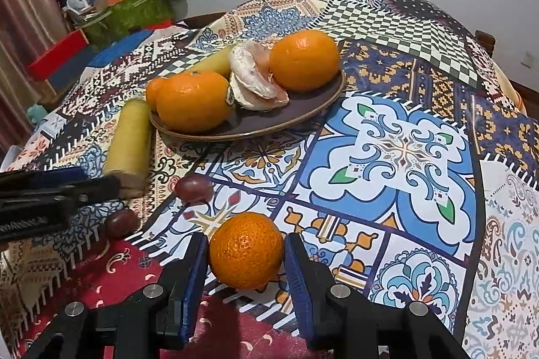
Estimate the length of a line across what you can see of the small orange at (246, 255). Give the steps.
Real span: about 3.6 cm
Edge pixels: (246, 211), (246, 290)
Span in the image = 290 - 211 = 79 px
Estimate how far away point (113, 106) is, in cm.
29.5
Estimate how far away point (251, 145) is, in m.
0.21
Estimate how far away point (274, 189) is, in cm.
17.5
